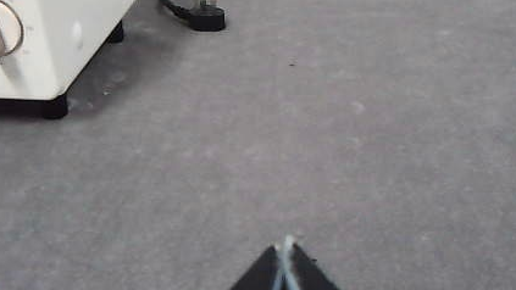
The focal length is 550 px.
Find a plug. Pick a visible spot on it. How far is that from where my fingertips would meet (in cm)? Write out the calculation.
Where the fingertips would meet: pixel (287, 257), depth ≈ 13.4 cm
Plug: pixel (206, 16), depth ≈ 54.7 cm
Forward = object depth − fingertip depth = 54.7 − 13.4 = 41.3 cm
Right of the fingertips ≈ -8.1 cm
Down from the fingertips ≈ -16.1 cm
Distance = √(forward² + right² + down²) = √(41.3² + (-8.1)² + (-16.1)²) = 45.1 cm
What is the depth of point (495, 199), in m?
0.340
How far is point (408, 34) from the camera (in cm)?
56.1
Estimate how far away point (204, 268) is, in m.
0.283
